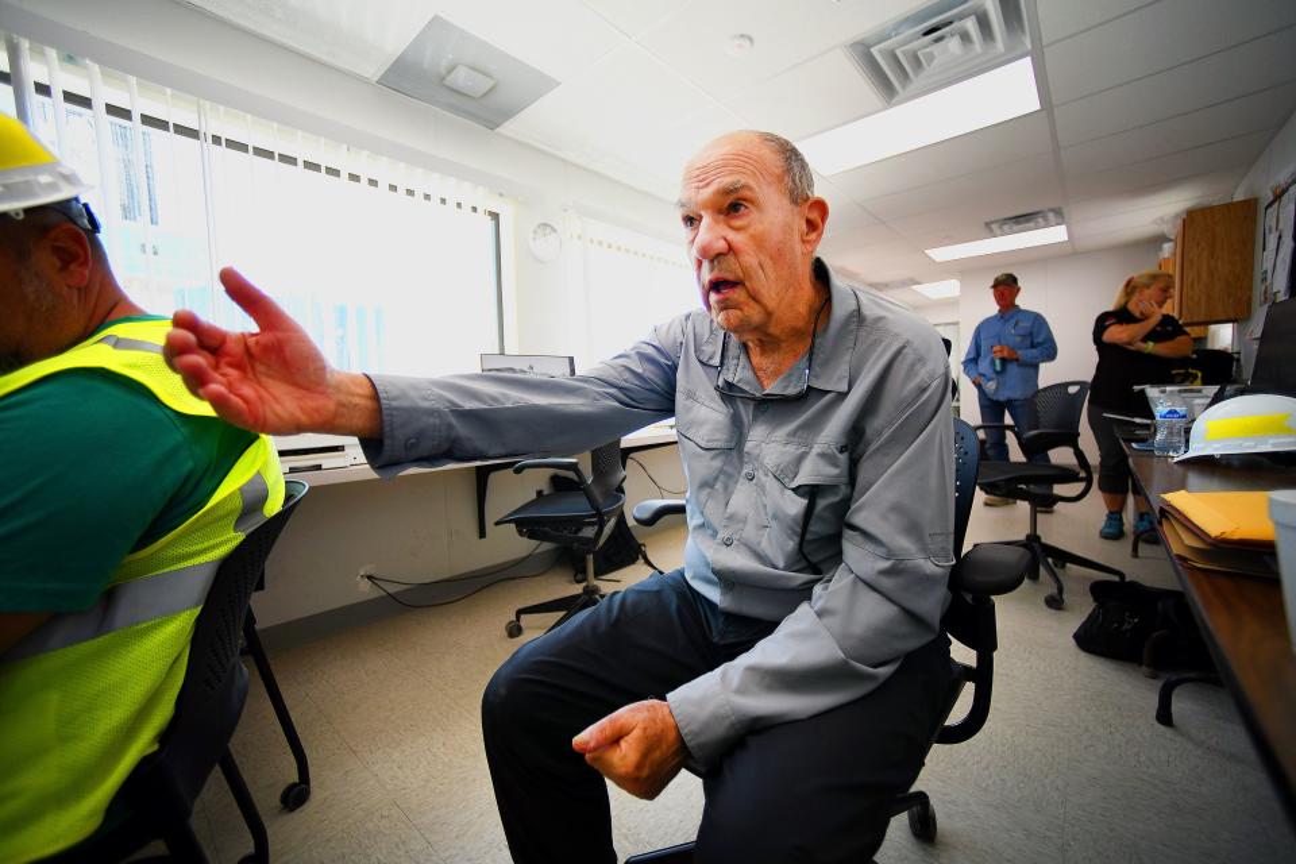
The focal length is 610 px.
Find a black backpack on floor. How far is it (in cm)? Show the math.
Position in the image: (1142, 628)
Edge pixels: (1092, 610), (1208, 651)
Apparent size = sqrt((1208 - 1092)^2 + (651 - 610)^2) = 123 px
Real size: about 40.1 cm
Distance = focal length * real size / apparent size = 610 * 40.1 / 123 = 198.9 cm
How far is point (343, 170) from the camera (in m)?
2.612
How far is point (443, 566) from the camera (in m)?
2.795
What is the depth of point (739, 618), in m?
1.229
